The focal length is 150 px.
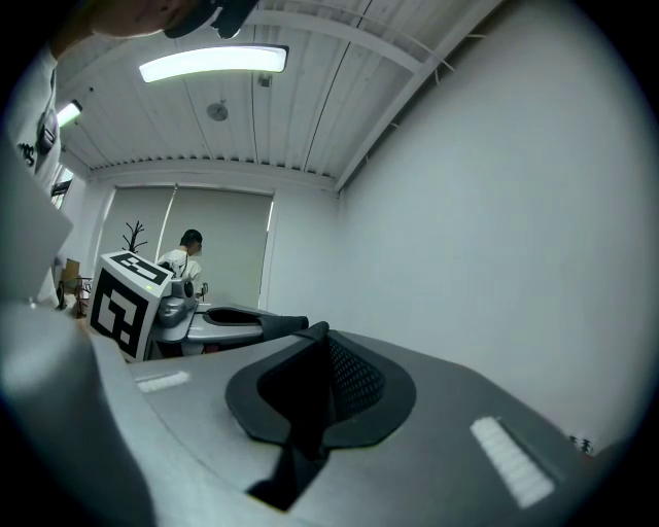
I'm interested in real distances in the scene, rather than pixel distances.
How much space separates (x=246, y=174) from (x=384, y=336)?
281.1cm

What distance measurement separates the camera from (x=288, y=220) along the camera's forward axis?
2254mm

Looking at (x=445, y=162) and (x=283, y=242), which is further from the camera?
(x=283, y=242)

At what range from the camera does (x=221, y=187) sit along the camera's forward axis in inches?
80.62

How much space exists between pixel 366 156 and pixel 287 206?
133.7cm

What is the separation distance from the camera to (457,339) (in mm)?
626

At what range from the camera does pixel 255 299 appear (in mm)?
2064

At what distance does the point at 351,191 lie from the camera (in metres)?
2.24

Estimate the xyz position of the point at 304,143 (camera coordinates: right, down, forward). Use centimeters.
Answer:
(-34.6, -155.6, 176.6)

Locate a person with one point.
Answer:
(183, 258)

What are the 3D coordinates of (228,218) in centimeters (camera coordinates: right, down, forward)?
(-158.8, -65.2, 212.2)

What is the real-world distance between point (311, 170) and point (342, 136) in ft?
2.73

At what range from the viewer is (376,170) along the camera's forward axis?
161.0 cm

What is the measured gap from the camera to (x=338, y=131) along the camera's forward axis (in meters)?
1.55

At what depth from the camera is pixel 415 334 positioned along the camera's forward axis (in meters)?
0.90

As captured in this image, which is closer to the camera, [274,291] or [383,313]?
[383,313]

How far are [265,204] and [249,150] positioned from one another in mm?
853

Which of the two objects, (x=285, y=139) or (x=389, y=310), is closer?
(x=389, y=310)
